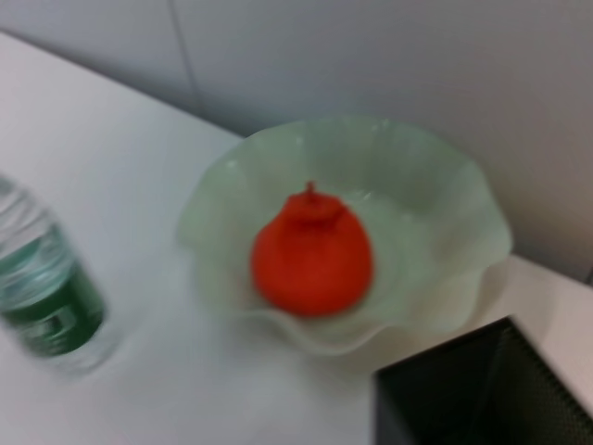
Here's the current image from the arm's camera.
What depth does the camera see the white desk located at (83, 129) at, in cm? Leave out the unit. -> 56.6
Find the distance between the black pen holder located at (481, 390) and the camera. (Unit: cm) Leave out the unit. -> 29.6
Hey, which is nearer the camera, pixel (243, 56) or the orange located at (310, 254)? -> orange located at (310, 254)
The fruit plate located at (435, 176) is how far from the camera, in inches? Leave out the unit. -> 16.6
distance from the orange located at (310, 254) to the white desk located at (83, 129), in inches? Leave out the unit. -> 12.6
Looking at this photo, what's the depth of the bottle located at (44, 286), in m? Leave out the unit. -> 0.317
